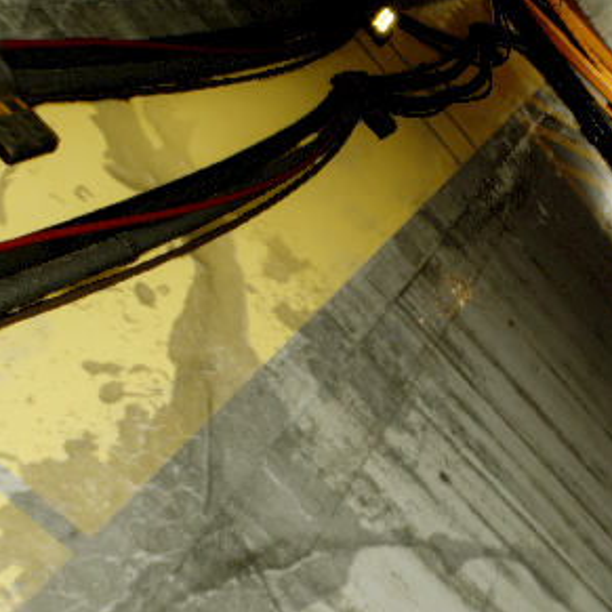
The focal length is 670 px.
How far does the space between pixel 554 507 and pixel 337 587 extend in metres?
1.39

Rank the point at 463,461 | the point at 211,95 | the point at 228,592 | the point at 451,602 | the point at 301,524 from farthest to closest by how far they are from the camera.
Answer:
the point at 211,95 > the point at 463,461 > the point at 451,602 > the point at 301,524 > the point at 228,592

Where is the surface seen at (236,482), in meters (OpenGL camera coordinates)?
(-0.19, -0.52, -1.96)

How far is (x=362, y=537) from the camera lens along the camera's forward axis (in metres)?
2.10

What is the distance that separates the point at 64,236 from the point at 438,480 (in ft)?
4.88

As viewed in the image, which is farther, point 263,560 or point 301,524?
point 301,524

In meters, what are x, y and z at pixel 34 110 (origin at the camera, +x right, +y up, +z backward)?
(-0.79, 0.57, -2.37)

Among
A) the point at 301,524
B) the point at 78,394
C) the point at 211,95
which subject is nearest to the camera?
the point at 78,394

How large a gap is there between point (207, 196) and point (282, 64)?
4.34 feet

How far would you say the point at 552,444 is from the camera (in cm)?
315

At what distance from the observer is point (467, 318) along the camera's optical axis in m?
3.33

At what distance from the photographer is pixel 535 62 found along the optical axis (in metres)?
7.16

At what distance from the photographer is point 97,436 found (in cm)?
181

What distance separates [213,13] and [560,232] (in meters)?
2.87

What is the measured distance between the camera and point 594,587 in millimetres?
2685

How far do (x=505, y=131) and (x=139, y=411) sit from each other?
171 inches

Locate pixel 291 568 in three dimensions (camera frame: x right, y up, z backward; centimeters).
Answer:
(-4, -76, -189)

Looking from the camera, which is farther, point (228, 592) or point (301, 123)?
point (301, 123)

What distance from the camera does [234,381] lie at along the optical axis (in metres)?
2.18

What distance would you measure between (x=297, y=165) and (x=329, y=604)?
1.79 m

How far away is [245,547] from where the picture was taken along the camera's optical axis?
1.84 m

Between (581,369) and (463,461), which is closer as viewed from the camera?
(463,461)

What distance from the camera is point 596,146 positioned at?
7.22 metres
